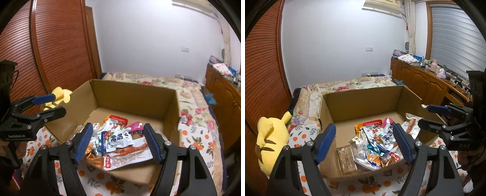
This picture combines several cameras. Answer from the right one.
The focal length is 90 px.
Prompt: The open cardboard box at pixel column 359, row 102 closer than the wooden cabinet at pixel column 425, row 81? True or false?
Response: true

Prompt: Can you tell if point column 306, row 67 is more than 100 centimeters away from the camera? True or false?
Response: true

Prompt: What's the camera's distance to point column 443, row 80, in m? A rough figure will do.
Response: Depth: 1.00 meters.

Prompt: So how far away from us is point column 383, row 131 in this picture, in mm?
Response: That's 276 millimeters.

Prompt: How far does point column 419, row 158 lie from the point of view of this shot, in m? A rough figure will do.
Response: Its depth is about 0.05 meters.

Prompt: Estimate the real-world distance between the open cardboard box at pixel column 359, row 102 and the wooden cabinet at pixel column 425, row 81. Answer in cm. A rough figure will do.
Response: Approximately 144 centimeters.

